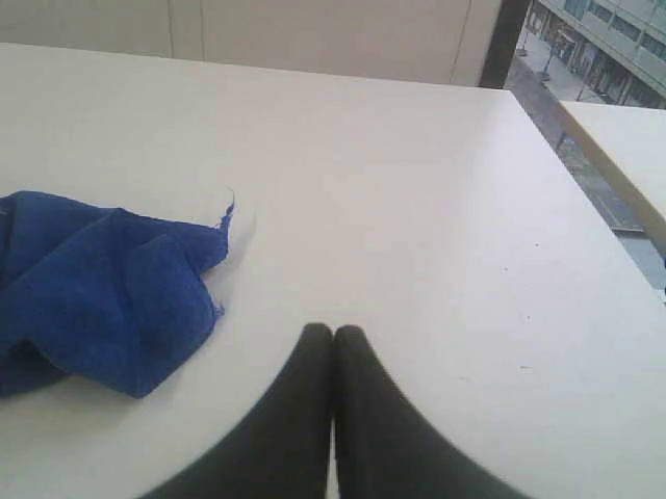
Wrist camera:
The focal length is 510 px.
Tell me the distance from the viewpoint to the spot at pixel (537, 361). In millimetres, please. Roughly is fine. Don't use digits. Three hundred thirty-two millimetres
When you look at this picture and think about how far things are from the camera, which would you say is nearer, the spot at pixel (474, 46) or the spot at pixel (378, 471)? The spot at pixel (378, 471)
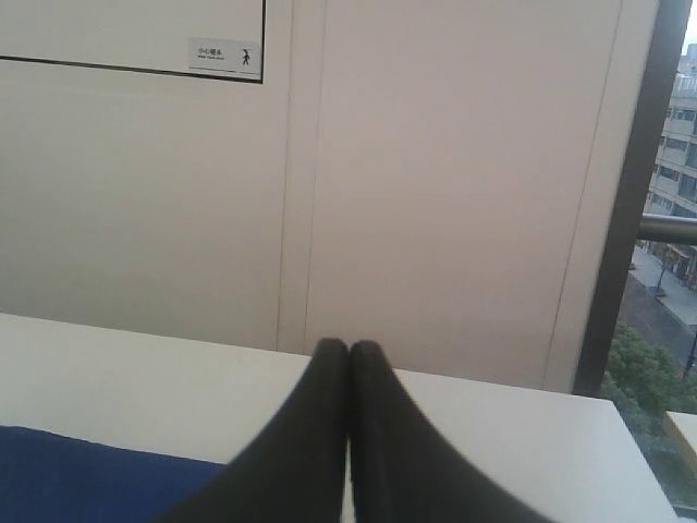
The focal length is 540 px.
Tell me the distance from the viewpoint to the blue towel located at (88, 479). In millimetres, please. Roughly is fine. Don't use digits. Five hundred twenty-eight millimetres
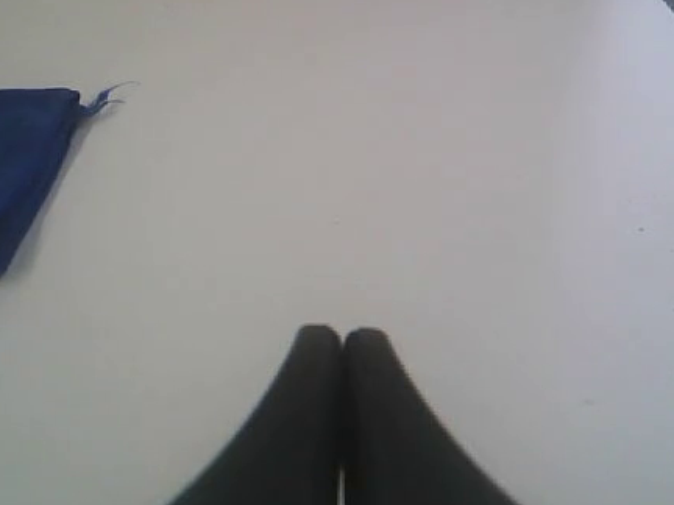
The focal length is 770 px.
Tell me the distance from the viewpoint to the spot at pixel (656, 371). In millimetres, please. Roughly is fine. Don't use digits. Three hundred twenty-three millimetres
